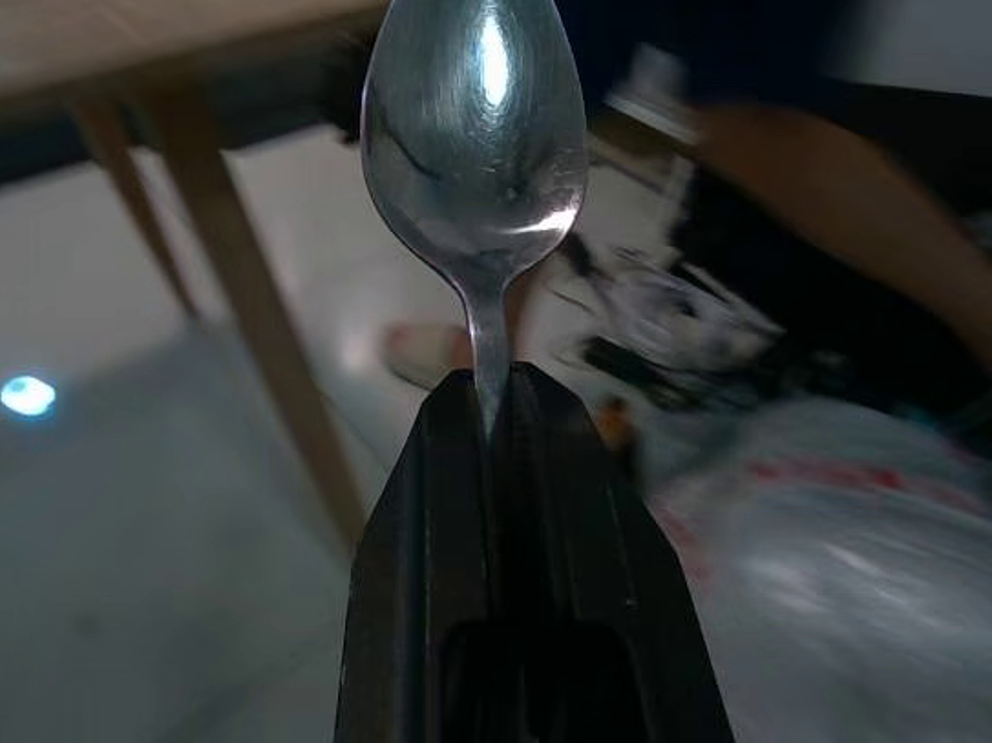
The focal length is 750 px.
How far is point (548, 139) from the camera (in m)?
0.127
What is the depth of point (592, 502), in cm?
7.6
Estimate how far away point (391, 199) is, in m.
0.128
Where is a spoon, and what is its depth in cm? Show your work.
Location: (474, 117)
Edges: (370, 192), (585, 177)
Size in the image = √((585 - 370)² + (192 - 177)²) = 216 px
Actual size ≈ 3.7 cm
Distance from the camera = focal length × actual size / size in the image = 750 × 3.7 / 216 = 12.8 cm
